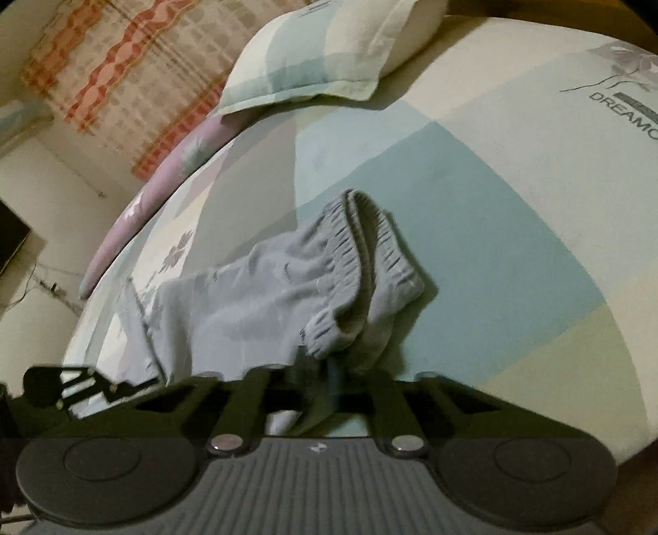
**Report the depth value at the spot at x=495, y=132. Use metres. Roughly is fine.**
0.19 m

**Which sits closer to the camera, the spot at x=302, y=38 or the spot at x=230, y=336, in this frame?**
the spot at x=230, y=336

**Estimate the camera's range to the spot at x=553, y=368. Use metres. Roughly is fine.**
0.10 m

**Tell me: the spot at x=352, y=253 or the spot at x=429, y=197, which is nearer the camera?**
the spot at x=352, y=253

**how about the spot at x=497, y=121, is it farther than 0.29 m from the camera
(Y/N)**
N

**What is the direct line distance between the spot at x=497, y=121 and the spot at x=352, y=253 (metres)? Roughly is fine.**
0.18 m

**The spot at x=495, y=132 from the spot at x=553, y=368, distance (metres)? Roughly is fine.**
0.19 m

